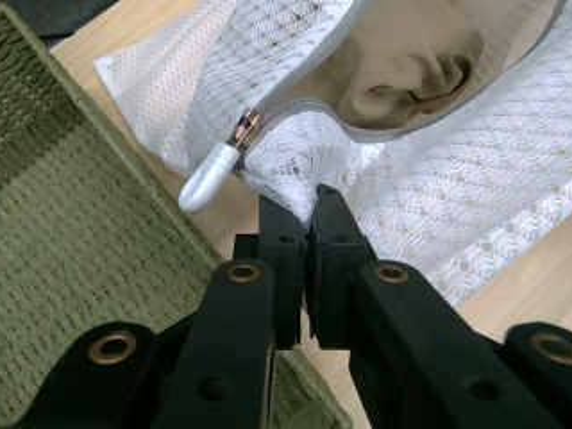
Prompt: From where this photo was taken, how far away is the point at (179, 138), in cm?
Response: 36.8 cm.

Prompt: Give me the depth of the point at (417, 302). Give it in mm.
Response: 68 mm.

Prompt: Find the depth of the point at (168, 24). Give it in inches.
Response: 15.7 in.

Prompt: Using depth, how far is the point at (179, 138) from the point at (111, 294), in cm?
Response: 15.6 cm.

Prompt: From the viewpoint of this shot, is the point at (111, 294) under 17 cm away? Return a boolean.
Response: False

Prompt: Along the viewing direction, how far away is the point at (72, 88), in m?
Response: 0.264 m.

